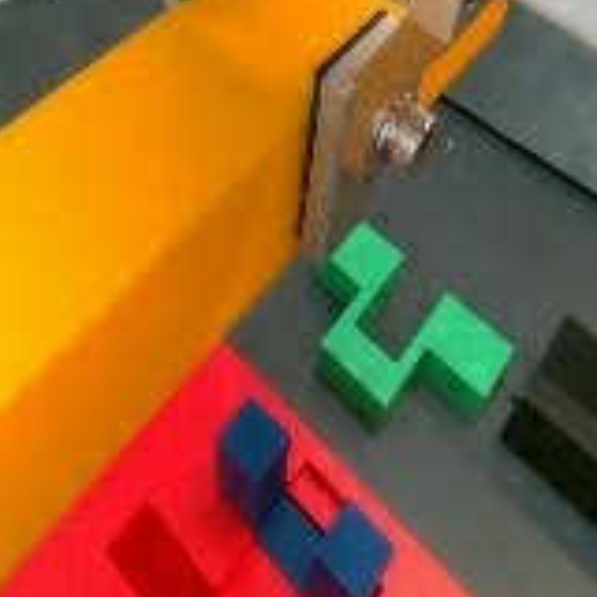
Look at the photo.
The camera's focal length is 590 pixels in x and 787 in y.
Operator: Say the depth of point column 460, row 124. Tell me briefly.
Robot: It's roughly 63.4 cm from the lens.
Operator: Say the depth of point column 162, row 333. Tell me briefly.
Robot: It's roughly 11.4 cm from the lens.
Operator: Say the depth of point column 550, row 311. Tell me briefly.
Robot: It's roughly 52.8 cm from the lens.
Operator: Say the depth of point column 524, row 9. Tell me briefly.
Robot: It's roughly 60.8 cm from the lens.
